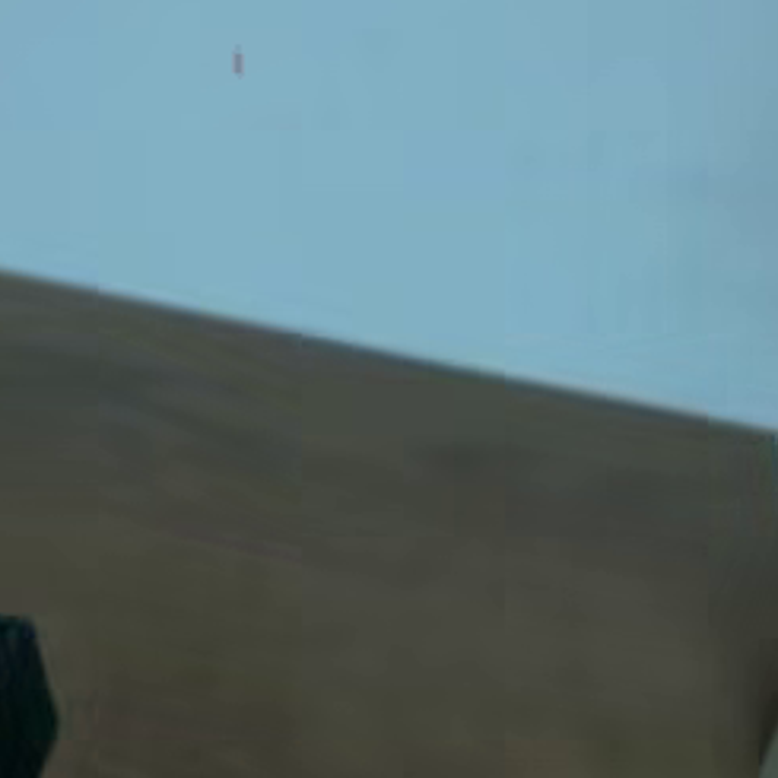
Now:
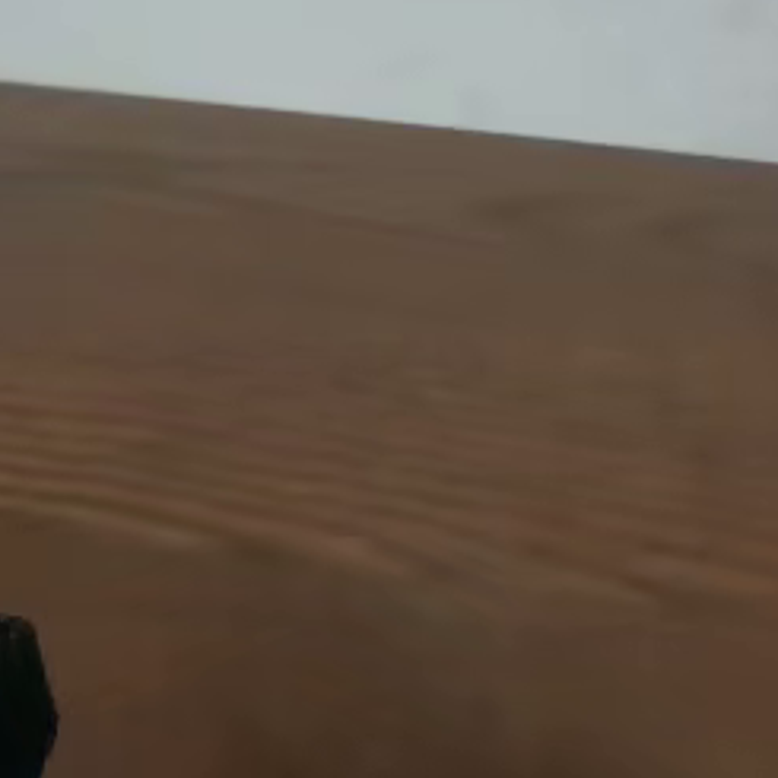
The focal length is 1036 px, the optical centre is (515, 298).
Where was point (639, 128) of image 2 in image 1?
[590, 374]
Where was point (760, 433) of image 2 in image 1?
[664, 724]
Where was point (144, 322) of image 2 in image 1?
[108, 560]
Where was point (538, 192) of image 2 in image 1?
[489, 435]
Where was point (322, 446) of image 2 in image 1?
[259, 713]
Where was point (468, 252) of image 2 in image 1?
[417, 500]
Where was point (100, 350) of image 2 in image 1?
[63, 590]
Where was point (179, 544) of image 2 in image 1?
out of view
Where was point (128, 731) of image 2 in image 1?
out of view
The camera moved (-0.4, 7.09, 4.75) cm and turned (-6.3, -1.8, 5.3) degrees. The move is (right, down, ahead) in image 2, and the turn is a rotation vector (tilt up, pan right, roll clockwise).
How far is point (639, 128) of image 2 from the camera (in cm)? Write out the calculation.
Match in image 1: (590, 374)
Lens distortion: small
With the camera's turn undone = (590, 374) rotated by (6.3, 1.8, -5.3) degrees = (624, 251)
Shift in y = 251 − 128 = 123 px
Pixels from centre = 251 − 298 = -47 px
Depth = (focal length × move down − pixels from centre × move ahead) ÷ shift = (1036 × 7.09 − (-47) × 4.75) ÷ 123 = (7345.24 − (-223.25)) ÷ 123 = 7568.49 ÷ 123 = 61.5 cm
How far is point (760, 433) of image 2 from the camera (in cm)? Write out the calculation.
Match in image 1: (664, 724)
Lens distortion: small
With the camera's turn undone = (664, 724) rotated by (6.3, 1.8, -5.3) degrees = (724, 582)
Shift in y = 582 − 433 = 149 px
Pixels from centre = 582 − 298 = 284 px
Depth = (focal length × move down − pixels from centre × move ahead) ÷ shift = (1036 × 7.09 − 284 × 4.75) ÷ 149 = (7345.24 − 1349) ÷ 149 = 5996.24 ÷ 149 = 40.2 cm
